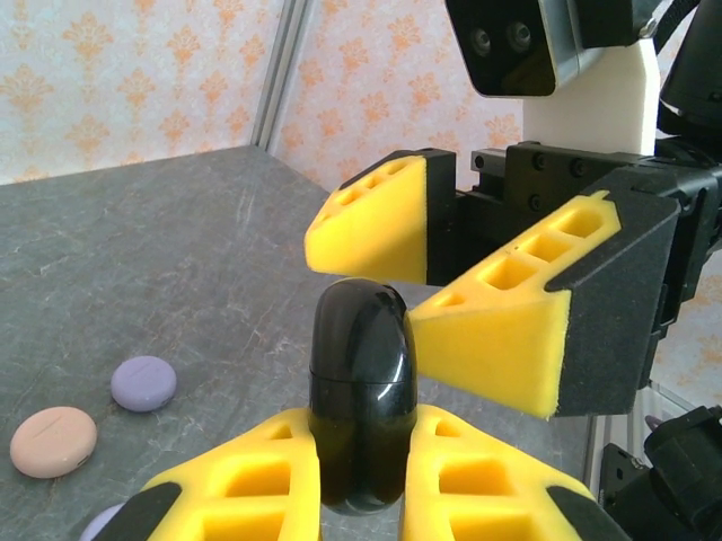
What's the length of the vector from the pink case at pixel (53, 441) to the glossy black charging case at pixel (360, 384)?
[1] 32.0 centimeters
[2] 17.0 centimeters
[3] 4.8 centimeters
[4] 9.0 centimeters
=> 1
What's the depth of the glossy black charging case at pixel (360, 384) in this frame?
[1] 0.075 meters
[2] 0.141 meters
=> 1
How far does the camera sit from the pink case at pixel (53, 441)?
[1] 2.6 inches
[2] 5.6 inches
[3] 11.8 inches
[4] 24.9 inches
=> 3
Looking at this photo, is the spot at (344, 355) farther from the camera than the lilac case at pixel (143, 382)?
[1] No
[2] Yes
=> 1
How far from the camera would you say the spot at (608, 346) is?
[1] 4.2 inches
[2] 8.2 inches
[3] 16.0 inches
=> 1
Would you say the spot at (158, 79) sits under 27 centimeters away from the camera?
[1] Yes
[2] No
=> 2
